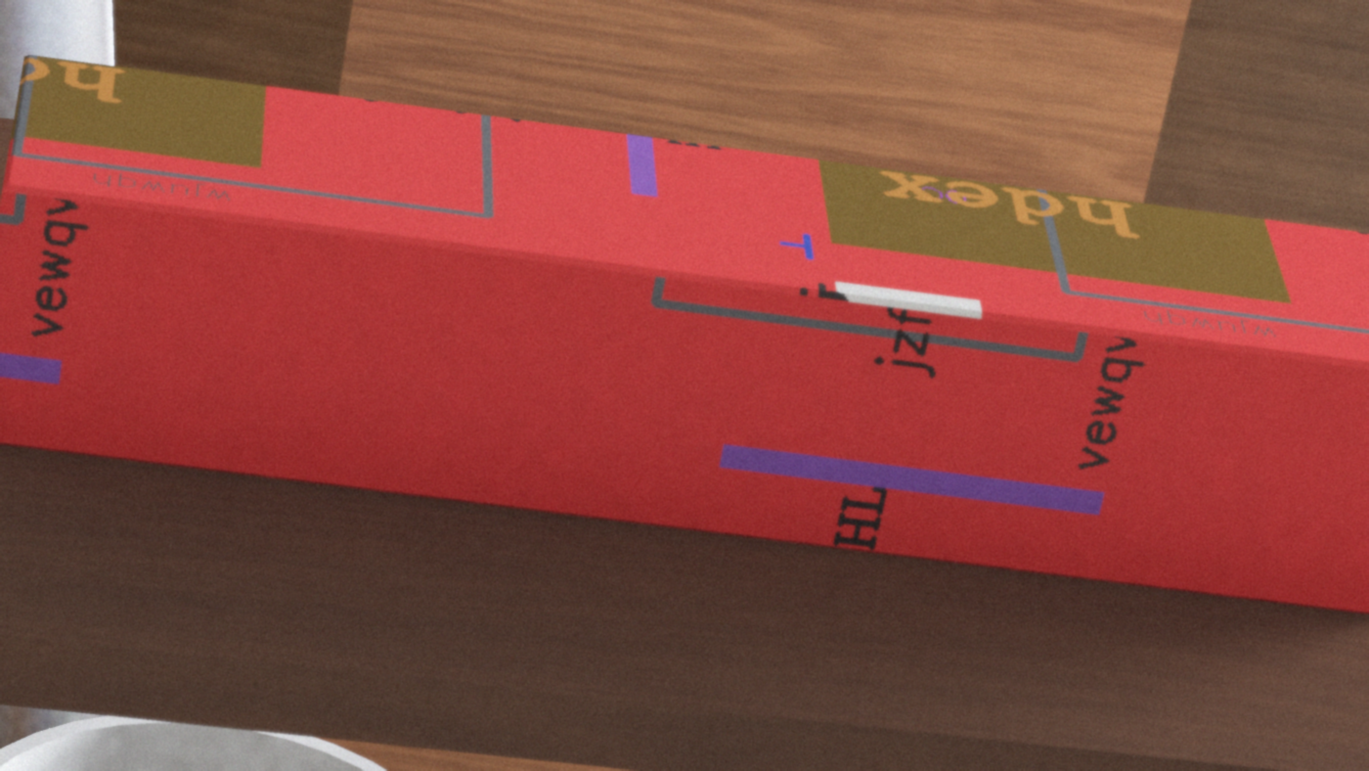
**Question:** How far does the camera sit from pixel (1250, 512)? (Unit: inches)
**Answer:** 29 inches

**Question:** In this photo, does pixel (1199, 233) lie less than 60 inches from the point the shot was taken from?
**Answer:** Yep

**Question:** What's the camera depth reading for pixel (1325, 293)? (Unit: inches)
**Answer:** 29 inches

